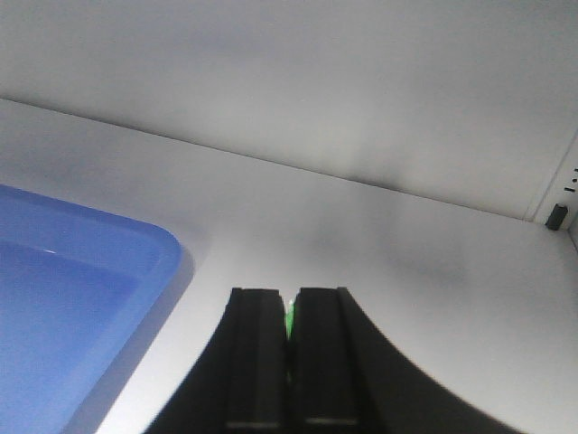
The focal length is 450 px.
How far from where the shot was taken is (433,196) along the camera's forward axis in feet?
1.478

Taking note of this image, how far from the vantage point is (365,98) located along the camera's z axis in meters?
0.417

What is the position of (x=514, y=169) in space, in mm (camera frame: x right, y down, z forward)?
(211, -31, 416)

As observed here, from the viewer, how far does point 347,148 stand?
17.63 inches

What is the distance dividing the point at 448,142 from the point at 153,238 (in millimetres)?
281

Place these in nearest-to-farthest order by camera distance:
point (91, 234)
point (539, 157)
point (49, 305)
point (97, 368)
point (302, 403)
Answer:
point (302, 403)
point (97, 368)
point (49, 305)
point (91, 234)
point (539, 157)

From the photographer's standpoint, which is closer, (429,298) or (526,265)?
(429,298)

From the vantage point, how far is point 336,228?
0.383m

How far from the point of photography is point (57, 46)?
1.543ft

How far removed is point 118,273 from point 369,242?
195 millimetres

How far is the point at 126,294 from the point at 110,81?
0.912 feet

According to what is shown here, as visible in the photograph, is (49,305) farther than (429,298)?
No

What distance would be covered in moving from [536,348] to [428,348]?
75 millimetres

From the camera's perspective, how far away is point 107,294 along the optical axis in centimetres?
28.7

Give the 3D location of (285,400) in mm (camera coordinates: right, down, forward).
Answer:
(0, 35, 79)

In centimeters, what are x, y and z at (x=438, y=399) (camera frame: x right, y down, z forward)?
(2.4, 3.1, 7.1)

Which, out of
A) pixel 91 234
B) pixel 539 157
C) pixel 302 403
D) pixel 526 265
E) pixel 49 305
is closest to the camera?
pixel 302 403

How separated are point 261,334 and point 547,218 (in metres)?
0.410

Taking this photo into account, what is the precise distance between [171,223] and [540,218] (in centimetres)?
34.0

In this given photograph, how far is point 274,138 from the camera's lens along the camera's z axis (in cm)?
46.2

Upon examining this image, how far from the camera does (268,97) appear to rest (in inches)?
17.35

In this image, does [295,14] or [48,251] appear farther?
[295,14]

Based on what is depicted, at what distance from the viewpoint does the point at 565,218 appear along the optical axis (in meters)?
0.414
